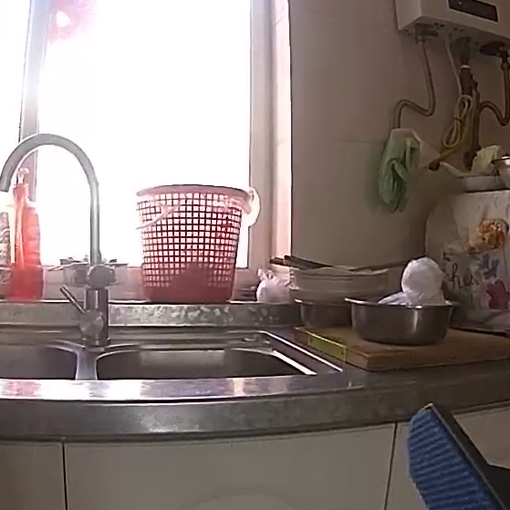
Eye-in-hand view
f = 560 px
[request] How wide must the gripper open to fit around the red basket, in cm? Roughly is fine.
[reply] 19
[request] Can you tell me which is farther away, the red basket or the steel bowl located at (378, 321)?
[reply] red basket
